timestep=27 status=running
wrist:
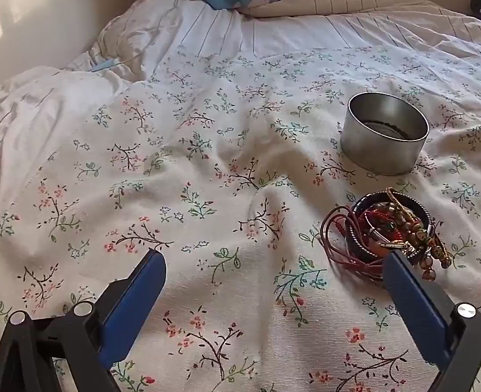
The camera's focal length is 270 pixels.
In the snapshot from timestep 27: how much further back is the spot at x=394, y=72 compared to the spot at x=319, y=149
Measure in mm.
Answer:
132 mm, approximately.
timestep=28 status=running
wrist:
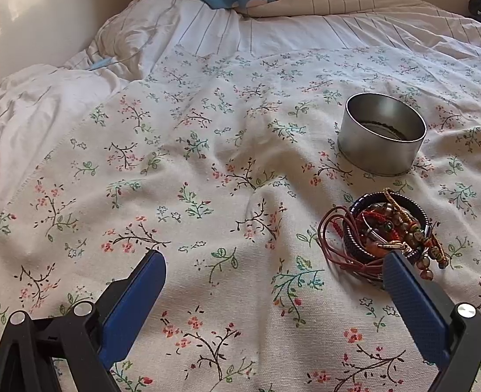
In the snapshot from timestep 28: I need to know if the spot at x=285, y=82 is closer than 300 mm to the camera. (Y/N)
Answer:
N
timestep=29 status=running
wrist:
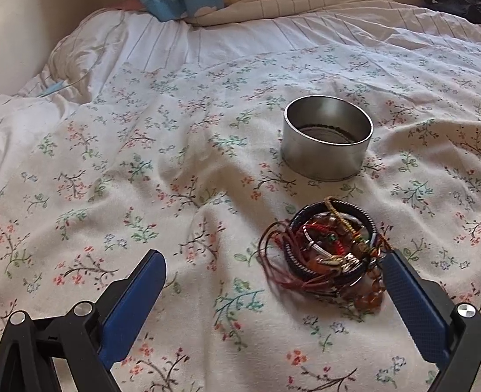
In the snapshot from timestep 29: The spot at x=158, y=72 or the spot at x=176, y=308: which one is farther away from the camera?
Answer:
The spot at x=158, y=72, I'd say.
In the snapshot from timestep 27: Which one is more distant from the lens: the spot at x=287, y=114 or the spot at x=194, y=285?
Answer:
It would be the spot at x=287, y=114.
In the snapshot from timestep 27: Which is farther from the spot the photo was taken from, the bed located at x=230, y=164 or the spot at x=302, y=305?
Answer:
The bed located at x=230, y=164 is further away.
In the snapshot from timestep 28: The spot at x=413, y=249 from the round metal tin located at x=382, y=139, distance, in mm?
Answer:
Somewhere around 119 mm.
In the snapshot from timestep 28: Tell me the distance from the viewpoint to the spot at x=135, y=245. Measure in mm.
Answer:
It's about 219 mm away.
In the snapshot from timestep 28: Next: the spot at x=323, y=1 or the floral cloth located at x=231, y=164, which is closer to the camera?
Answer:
Closer: the floral cloth located at x=231, y=164
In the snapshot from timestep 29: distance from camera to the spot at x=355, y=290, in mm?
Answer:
The camera is 177 mm from the spot at x=355, y=290.
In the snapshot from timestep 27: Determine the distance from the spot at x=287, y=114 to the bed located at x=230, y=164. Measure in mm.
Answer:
roughly 99 mm
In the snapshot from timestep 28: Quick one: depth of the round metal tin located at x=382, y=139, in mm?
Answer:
234 mm, roughly.
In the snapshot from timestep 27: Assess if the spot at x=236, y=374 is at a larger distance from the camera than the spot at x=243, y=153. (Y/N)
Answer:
N
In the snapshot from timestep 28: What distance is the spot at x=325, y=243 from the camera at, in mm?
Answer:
Looks like 206 mm.
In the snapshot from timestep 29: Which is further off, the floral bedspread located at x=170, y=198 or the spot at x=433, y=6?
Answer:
Farther: the spot at x=433, y=6
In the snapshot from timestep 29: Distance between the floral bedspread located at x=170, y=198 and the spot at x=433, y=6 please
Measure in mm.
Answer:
About 1126 mm, straight-line.
